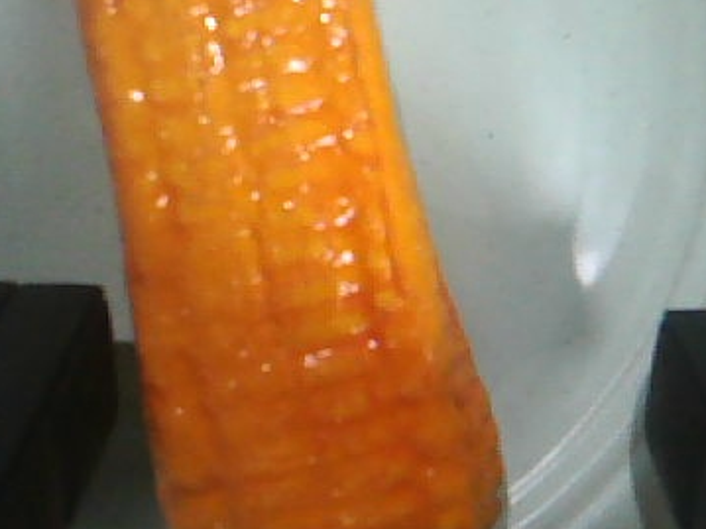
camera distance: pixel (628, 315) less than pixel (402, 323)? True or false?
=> False
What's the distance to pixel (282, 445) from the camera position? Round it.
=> Approximately 0.10 m
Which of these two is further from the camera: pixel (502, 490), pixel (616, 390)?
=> Pixel (616, 390)
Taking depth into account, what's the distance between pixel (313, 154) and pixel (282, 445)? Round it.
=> Approximately 0.03 m
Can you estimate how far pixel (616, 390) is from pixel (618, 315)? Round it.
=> Approximately 0.01 m
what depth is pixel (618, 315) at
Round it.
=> Approximately 0.15 m
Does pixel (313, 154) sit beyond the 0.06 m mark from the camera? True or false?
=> True
